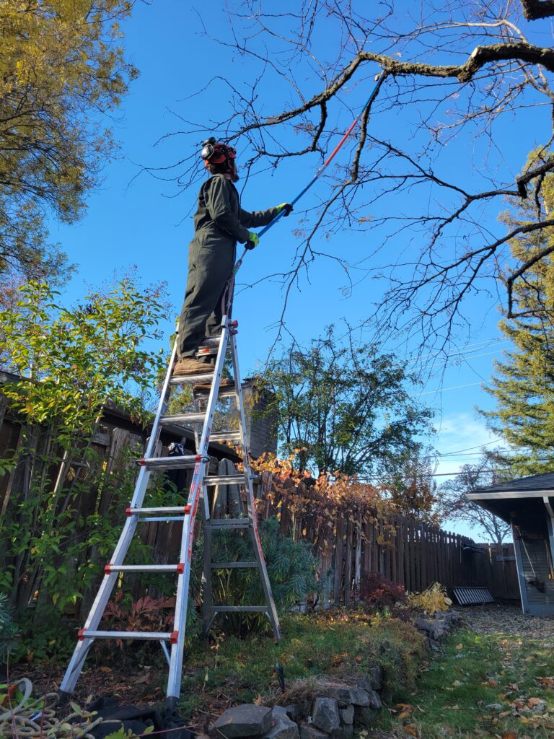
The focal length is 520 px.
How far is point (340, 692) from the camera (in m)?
3.118
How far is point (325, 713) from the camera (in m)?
2.812
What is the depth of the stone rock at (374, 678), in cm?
371.1
